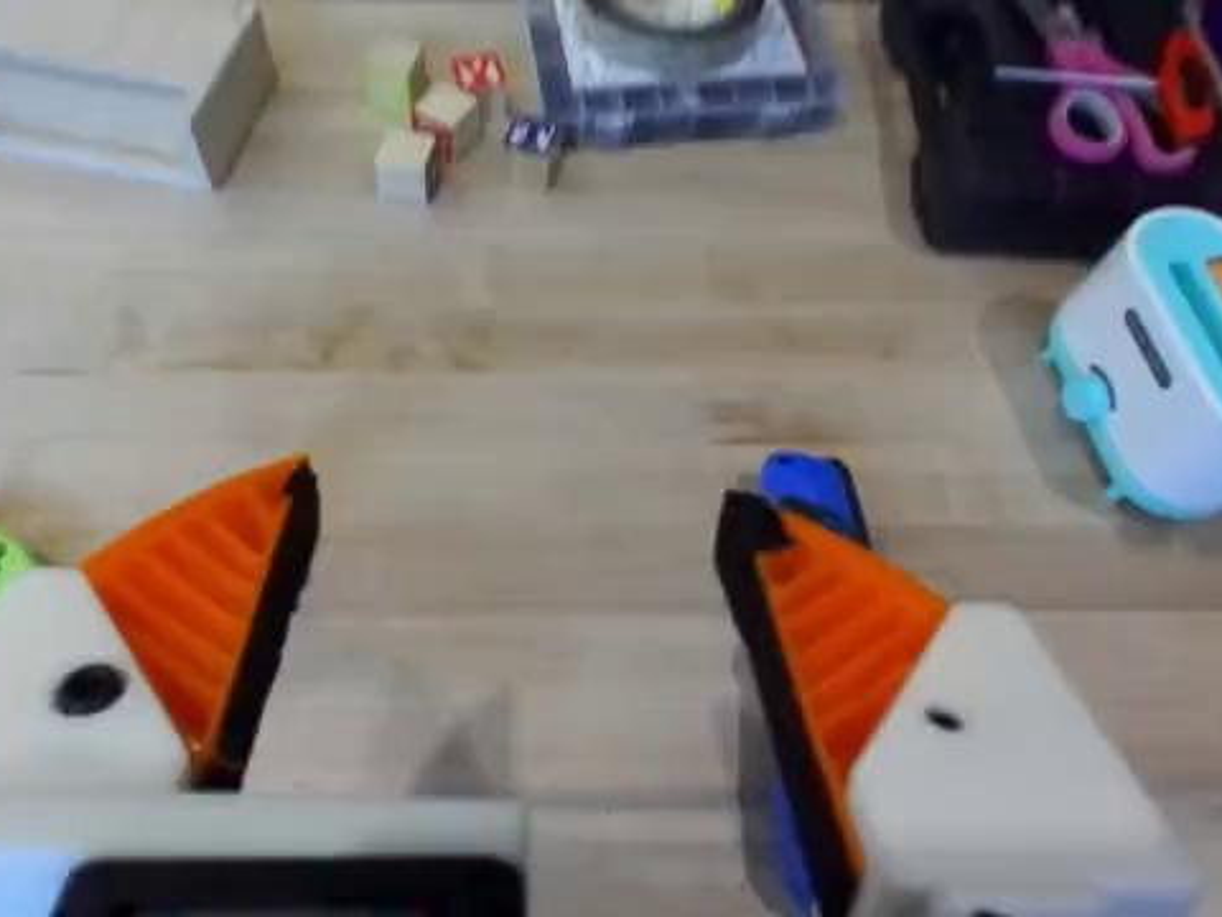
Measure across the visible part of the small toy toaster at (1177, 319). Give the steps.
Actual span: about 14.8 cm
Edge pixels: (1177, 207), (1177, 518)
Span in the image = 518 - 207 = 311 px
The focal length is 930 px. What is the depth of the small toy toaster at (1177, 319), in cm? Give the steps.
Depth = focal length * actual span / span in the image = 930 * 14.8 / 311 = 44.3 cm
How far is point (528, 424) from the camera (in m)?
0.489
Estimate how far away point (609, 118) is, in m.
0.558
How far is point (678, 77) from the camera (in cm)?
56.3
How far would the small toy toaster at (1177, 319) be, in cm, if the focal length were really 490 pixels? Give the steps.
Depth = focal length * actual span / span in the image = 490 * 14.8 / 311 = 23.3 cm
